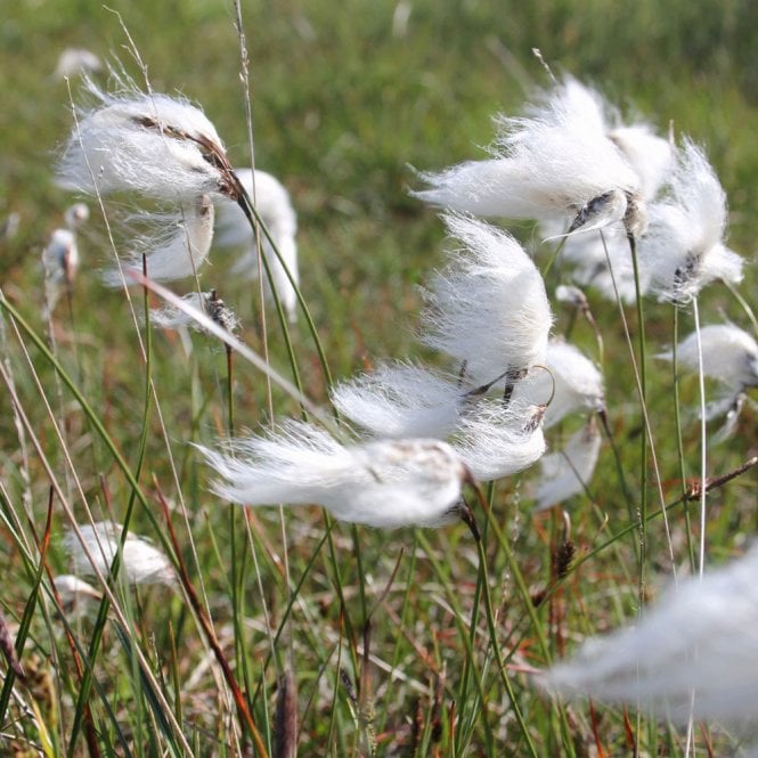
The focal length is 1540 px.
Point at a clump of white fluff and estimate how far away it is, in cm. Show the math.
Position in the image: (343, 475)
Edge pixels: (206, 459), (459, 487)
Size in the image = √((459 - 206)² + (487 - 459)²) = 255 px
Physical size ≈ 4.1 cm
Depth = focal length · physical size / size in the image = 1540 · 4.1 / 255 = 24.8 cm
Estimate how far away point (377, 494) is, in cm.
24.2
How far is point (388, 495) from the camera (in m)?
0.241
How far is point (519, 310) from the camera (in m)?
0.288
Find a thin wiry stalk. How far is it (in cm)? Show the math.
Position in the image: (120, 547)
Edge pixels: (72, 752), (144, 257)
Size in the image = √((144 - 72)² + (752 - 257)²) = 500 px
Physical size ≈ 10.0 cm
Depth = focal length · physical size / size in the image = 1540 · 10.0 / 500 = 30.8 cm
